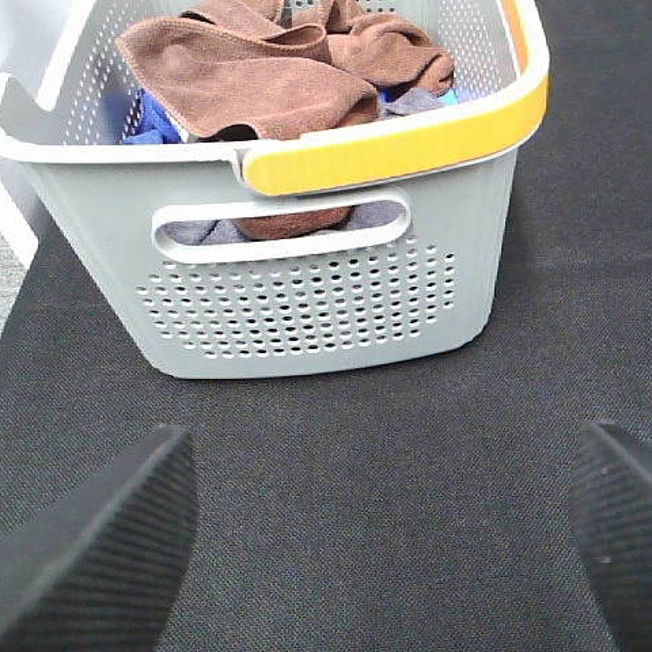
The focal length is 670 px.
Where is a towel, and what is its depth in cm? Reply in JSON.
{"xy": [256, 75], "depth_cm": 44.5}
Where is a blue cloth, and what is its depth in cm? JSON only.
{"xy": [155, 121], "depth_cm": 49.1}
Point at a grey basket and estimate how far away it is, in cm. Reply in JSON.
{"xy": [318, 291], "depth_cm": 35.8}
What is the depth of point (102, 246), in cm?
32.6
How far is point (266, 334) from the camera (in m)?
0.385
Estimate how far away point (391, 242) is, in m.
0.334
